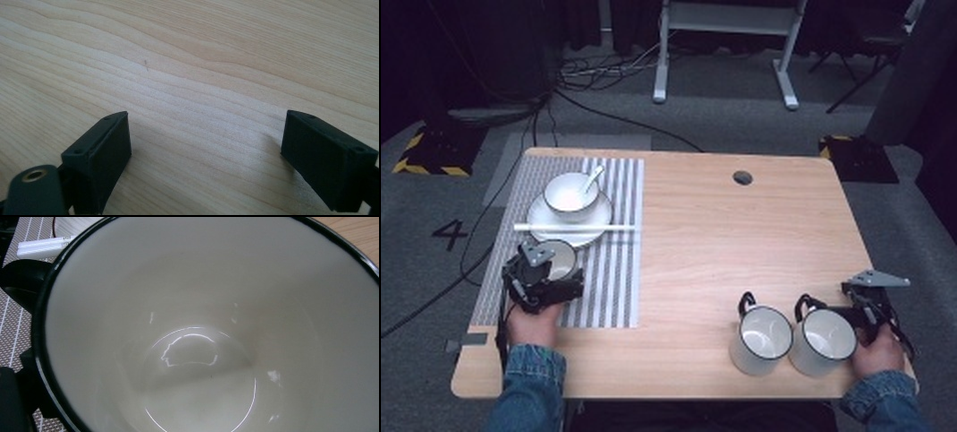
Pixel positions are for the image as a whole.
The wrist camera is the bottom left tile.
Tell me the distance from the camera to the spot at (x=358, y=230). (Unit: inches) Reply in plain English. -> Roughly 9.0in.
